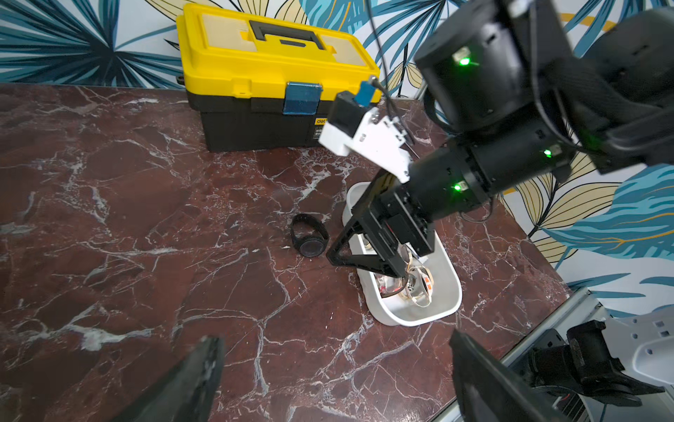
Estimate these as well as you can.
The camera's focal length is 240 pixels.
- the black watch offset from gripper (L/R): Left 4.3cm.
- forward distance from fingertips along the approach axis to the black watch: 25.8cm.
